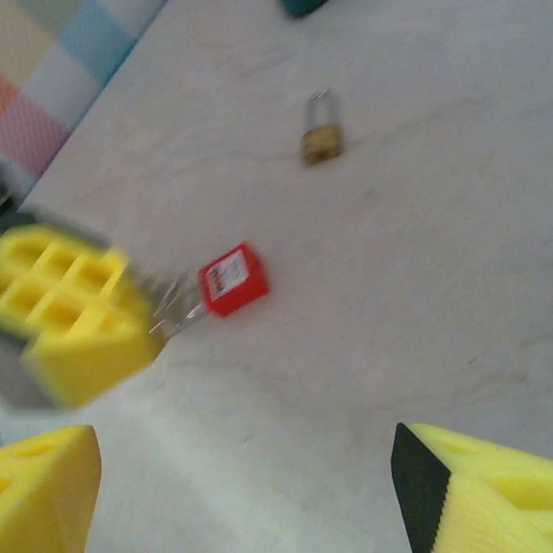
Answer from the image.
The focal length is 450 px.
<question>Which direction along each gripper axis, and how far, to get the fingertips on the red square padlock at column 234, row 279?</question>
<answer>Left by 0.6 cm, down by 7.2 cm, forward by 22.3 cm</answer>
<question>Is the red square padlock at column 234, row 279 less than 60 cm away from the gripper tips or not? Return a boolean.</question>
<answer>True</answer>
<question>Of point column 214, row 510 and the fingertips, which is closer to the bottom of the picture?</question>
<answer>Point column 214, row 510</answer>
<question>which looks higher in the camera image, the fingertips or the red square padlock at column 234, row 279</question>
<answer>The red square padlock at column 234, row 279</answer>
